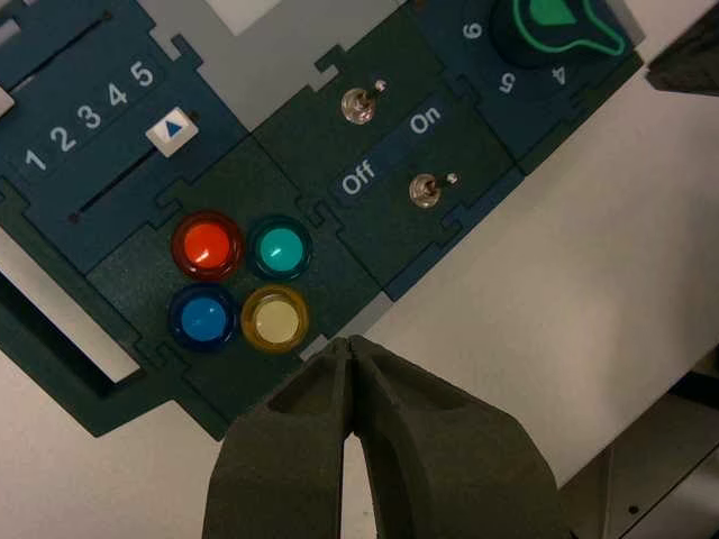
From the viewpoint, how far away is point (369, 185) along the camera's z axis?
24.2 cm

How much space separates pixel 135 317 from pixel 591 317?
33.5cm

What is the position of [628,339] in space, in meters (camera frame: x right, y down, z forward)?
(0.213, 0.056, 0.406)

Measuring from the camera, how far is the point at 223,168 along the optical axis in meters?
0.22

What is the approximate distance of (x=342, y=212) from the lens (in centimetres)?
23.9

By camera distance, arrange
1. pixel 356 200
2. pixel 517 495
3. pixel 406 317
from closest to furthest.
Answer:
1. pixel 517 495
2. pixel 356 200
3. pixel 406 317

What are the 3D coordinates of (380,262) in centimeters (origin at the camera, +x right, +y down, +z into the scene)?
(1.0, -0.4, 24.6)

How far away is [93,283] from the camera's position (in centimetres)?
20.6

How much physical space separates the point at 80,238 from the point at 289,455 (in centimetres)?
17.7

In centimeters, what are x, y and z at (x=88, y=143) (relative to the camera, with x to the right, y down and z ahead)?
(-11.9, -5.6, 20.4)

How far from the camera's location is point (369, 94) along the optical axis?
23.8 centimetres

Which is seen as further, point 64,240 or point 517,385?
point 517,385

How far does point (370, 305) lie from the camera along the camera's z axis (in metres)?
0.25

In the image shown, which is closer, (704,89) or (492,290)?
(704,89)

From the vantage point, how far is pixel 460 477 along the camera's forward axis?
72 millimetres

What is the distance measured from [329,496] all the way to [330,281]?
0.17m

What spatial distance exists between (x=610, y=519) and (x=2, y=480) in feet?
1.74

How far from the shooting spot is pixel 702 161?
0.42 meters

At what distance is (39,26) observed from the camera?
0.643 ft

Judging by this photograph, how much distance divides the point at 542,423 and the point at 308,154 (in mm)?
285

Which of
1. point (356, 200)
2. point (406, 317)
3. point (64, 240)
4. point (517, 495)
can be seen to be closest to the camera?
point (517, 495)

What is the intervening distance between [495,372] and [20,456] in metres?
0.32

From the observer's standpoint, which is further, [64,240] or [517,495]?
[64,240]
